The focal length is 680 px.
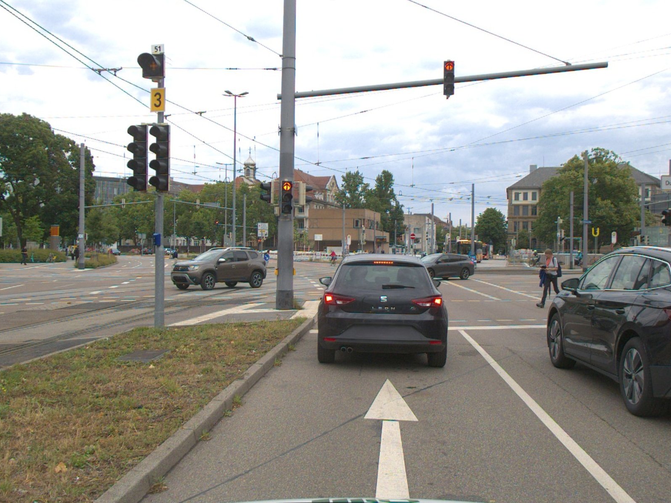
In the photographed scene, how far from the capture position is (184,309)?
17.9 metres

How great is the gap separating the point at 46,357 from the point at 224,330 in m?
3.42

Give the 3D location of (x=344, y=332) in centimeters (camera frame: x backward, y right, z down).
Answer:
(-857, 11, 98)

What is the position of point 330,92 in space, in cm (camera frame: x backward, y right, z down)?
(-1746, -14, -392)

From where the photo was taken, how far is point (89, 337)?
38.4 feet

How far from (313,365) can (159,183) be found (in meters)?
4.53

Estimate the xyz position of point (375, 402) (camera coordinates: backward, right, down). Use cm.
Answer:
(-682, 40, 145)

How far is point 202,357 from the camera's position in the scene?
28.4ft

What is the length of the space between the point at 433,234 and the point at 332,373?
61407 millimetres

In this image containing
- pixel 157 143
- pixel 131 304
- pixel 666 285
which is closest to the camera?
pixel 666 285

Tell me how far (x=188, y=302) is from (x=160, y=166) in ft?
30.9

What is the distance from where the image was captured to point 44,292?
24.6 meters

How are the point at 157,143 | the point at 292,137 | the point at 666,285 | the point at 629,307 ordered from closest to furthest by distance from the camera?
1. the point at 666,285
2. the point at 629,307
3. the point at 157,143
4. the point at 292,137

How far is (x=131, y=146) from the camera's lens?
11.3 meters

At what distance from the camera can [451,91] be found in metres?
17.1

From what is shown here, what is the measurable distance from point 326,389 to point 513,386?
2167 millimetres

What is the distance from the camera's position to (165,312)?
17152mm

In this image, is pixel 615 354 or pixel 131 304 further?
pixel 131 304

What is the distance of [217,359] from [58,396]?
2374 millimetres

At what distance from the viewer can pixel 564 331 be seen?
365 inches

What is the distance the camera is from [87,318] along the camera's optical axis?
50.2 feet

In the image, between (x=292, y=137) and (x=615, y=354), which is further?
(x=292, y=137)

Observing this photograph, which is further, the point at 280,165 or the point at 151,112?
the point at 280,165
